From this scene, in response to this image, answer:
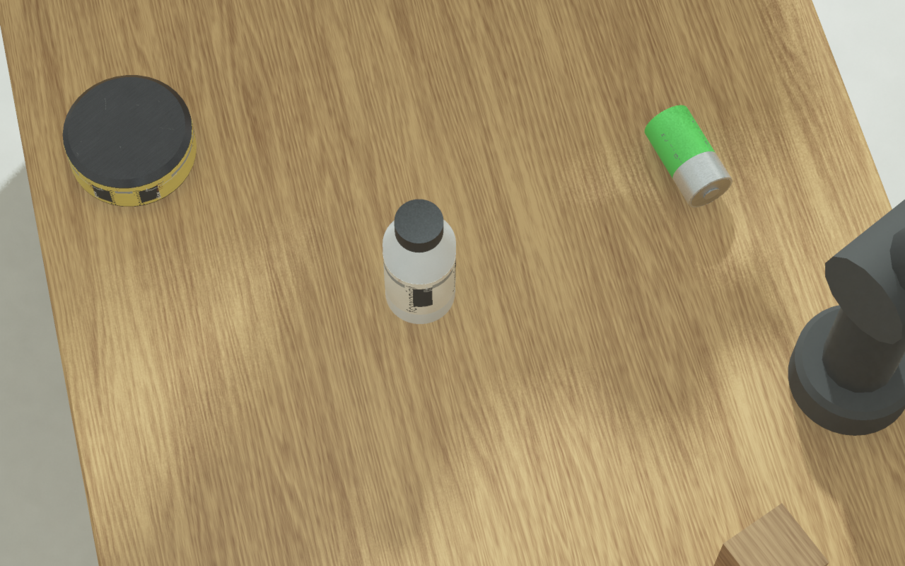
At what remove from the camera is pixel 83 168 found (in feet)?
4.28

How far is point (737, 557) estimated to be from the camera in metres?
1.18

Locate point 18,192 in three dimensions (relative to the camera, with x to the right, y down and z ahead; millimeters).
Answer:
(-447, -94, 2062)

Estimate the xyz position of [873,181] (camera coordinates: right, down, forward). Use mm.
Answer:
(282, -68, 1341)

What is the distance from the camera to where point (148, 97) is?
1325 mm

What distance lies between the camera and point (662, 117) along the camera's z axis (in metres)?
1.32

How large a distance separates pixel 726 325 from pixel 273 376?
0.29m

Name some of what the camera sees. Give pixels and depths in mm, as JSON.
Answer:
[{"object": "bottle", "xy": [419, 263], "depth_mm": 1224}]

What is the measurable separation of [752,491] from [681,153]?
0.747ft

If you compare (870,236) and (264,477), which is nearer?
(870,236)

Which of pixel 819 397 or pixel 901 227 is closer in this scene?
pixel 901 227

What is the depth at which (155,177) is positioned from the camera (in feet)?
4.27

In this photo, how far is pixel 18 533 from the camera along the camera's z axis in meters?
1.91

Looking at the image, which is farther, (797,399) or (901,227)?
(797,399)

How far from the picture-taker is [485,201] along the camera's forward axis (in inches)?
52.48

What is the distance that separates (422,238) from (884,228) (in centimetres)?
27.5

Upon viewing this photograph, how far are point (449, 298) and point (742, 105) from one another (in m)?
0.25

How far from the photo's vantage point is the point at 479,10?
4.579ft
